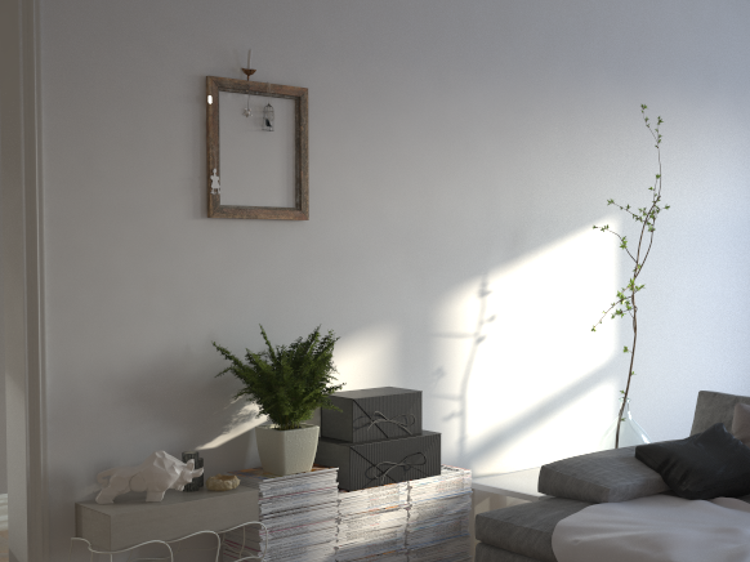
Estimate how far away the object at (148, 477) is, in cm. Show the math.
Opposite edges: (95, 498), (194, 463)
Actual span ≈ 32.0 cm
Span in the image = √((194 − 95)² + (498 − 463)²) = 105 px
Focal length ≈ 1140 px
Distance from the camera = focal length × actual span ÷ span in the image = 1140 × 32.0 ÷ 105 = 347.4 cm
